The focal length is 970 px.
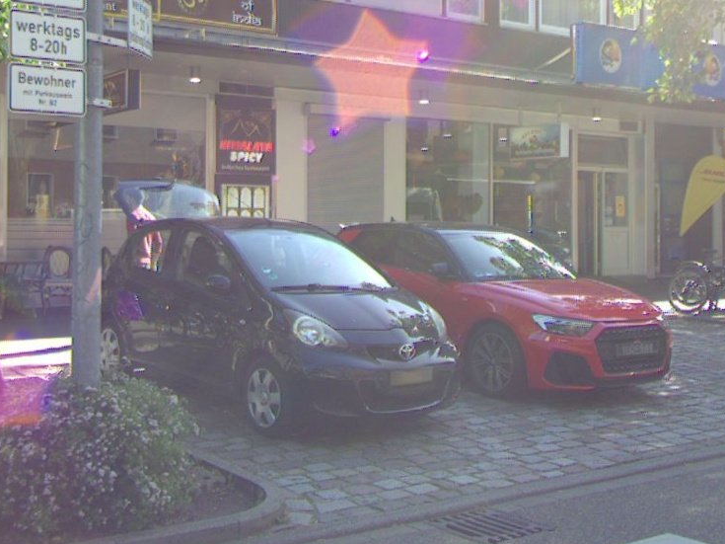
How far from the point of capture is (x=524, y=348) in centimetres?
823

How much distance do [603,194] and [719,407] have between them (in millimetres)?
14645

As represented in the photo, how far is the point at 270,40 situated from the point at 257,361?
10017 mm

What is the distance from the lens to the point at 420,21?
703 inches

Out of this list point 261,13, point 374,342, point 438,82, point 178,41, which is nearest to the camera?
point 374,342

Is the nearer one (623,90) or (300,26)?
(300,26)

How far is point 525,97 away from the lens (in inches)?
732

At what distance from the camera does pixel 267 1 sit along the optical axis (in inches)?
528

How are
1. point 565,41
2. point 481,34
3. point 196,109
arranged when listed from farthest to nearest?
point 481,34 → point 565,41 → point 196,109

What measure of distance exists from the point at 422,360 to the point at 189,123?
953 centimetres

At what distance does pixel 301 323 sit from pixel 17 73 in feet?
9.74

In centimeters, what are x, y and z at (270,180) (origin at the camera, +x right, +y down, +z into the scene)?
(-154, -147, 1601)

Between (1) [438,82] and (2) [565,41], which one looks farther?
(2) [565,41]

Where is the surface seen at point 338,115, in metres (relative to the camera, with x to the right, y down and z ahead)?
(-0.43, -2.62, 16.80)

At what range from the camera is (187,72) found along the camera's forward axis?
13.8m

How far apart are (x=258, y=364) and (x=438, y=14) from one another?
12775 millimetres

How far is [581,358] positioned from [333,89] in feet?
31.3

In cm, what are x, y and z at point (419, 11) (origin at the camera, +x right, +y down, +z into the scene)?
(102, -463, 1797)

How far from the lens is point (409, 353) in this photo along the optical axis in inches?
271

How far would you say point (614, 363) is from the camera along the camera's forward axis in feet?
28.0

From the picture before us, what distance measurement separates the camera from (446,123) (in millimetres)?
20843

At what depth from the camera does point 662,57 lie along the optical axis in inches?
585

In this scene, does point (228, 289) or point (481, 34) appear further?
point (481, 34)
